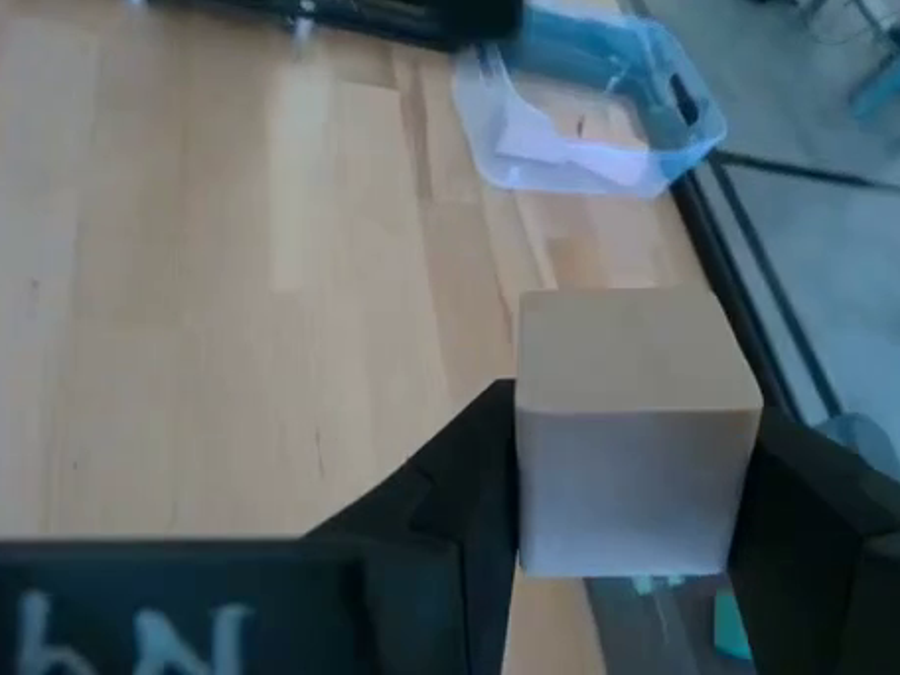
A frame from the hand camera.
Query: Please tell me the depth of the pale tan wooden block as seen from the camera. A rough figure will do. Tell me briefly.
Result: Depth: 77 millimeters.
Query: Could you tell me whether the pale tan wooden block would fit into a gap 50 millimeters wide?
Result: yes
